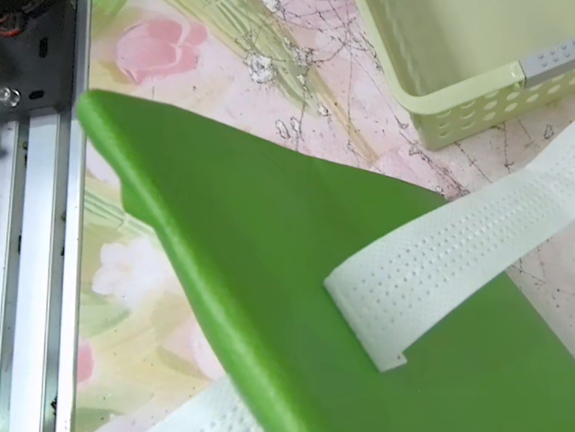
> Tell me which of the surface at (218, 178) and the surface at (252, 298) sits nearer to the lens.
The closer one is the surface at (252, 298).
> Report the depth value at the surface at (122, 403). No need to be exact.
I'd say 36 cm.
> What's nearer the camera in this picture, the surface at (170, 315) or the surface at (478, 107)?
The surface at (478, 107) is nearer.
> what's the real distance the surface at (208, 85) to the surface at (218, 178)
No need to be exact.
I'd say 28 cm.
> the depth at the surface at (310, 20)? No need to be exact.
Around 38 cm.
